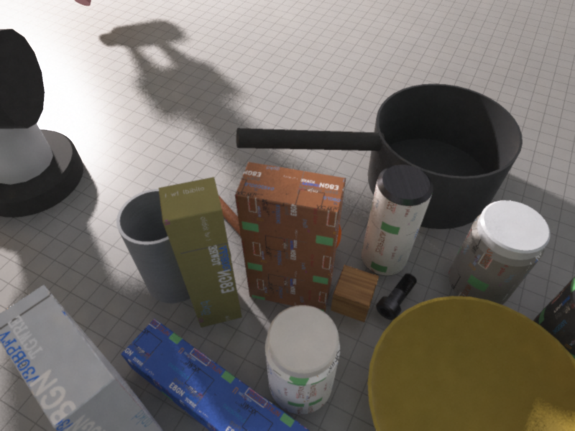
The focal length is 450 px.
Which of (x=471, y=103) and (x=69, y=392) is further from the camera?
(x=471, y=103)

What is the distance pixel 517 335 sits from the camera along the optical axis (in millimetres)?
433

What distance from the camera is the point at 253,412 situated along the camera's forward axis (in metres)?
0.39

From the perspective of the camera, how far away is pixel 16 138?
1.738ft

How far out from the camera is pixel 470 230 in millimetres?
456

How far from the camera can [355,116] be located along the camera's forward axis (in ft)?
2.30

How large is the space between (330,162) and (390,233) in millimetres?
208

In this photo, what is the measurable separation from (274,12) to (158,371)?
2.412ft

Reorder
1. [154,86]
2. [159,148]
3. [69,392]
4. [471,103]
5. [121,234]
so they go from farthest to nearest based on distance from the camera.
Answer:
[154,86], [159,148], [471,103], [121,234], [69,392]

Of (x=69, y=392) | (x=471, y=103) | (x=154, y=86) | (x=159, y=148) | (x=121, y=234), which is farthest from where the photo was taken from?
(x=154, y=86)

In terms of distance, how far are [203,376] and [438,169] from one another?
411mm

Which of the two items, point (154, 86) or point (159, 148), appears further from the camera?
point (154, 86)

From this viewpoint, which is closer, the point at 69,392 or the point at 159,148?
the point at 69,392

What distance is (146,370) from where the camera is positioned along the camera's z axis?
41.7 centimetres

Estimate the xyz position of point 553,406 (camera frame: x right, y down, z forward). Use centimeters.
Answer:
(23.9, 17.1, 40.8)

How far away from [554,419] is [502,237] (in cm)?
16.6

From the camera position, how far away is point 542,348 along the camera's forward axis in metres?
0.42

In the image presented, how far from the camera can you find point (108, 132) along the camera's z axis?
68.0 cm

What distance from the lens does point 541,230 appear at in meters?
0.42

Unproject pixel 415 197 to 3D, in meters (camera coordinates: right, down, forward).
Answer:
(0.119, -0.016, 0.421)

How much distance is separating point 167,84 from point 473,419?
644mm

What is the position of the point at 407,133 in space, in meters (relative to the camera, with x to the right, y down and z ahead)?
(0.173, -0.117, 0.652)

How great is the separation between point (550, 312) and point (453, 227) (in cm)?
15.4
